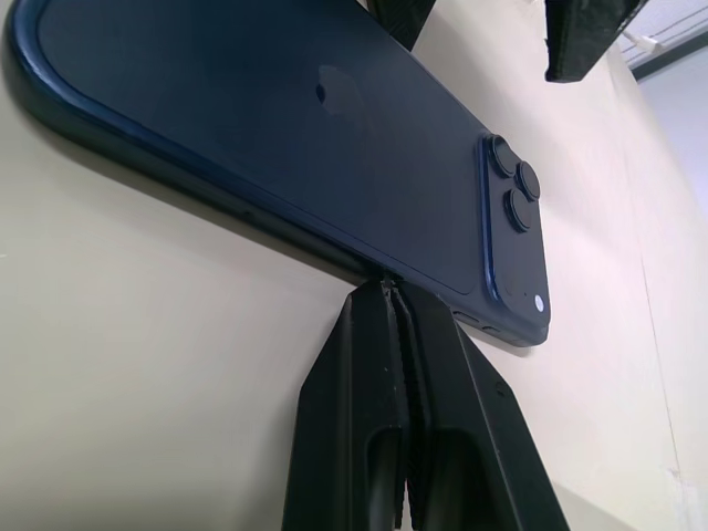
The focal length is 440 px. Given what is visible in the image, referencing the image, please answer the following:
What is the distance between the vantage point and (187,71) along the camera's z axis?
7.5cm

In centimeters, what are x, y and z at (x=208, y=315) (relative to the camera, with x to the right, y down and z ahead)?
(-2.6, 1.0, 8.2)

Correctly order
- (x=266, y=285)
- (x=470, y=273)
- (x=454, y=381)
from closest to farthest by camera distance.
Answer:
(x=454, y=381)
(x=266, y=285)
(x=470, y=273)

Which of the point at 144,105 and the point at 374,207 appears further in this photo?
the point at 374,207

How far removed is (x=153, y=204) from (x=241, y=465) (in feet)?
0.15

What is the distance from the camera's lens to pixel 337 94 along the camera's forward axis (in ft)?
0.33

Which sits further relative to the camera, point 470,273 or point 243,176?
point 470,273

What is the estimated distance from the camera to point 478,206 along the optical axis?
0.14 meters

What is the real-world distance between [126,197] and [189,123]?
1.7 cm

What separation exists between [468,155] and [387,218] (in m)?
0.06

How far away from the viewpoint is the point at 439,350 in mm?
68

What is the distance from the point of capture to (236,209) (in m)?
0.08

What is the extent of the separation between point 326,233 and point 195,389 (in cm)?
3.7

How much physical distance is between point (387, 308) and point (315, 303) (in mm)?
19

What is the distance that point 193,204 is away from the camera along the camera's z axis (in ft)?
0.26

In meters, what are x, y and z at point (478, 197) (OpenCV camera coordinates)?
(0.042, -0.022, 0.139)

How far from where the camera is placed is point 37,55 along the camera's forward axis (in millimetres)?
64

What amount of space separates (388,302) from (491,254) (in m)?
0.06

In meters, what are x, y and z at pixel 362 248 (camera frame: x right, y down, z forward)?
(0.003, -0.003, 0.090)

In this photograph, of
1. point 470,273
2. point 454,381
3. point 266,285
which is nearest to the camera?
point 454,381

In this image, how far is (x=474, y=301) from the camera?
11.9 centimetres

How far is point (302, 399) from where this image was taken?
2.50 inches
